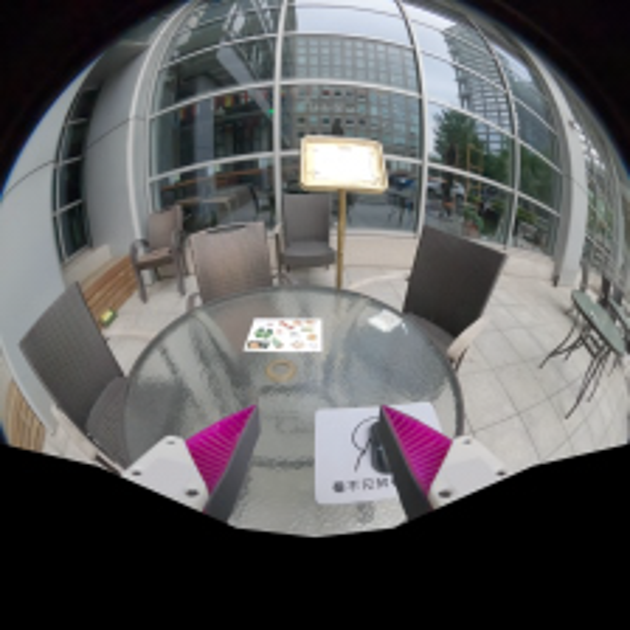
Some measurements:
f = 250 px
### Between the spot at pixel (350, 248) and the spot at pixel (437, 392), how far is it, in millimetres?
It comes to 2715 mm.

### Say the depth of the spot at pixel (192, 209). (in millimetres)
2803 mm, roughly.

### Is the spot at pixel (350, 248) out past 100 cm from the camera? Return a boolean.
true

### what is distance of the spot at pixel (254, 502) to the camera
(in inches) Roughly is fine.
13 in or so.

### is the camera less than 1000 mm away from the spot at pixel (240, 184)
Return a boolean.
false

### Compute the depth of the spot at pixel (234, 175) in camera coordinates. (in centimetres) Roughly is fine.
That's 259 cm.

